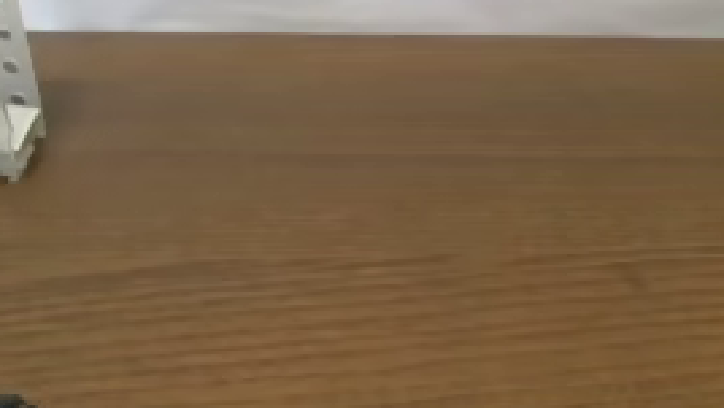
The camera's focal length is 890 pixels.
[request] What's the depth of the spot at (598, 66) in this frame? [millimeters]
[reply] It's about 585 mm away.
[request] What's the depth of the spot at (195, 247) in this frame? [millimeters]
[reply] It's about 421 mm away.
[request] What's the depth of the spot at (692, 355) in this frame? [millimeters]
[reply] It's about 352 mm away.
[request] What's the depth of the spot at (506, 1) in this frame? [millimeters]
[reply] It's about 615 mm away.
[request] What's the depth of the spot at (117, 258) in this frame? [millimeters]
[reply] It's about 414 mm away.
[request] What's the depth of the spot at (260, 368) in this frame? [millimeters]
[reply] It's about 354 mm away.
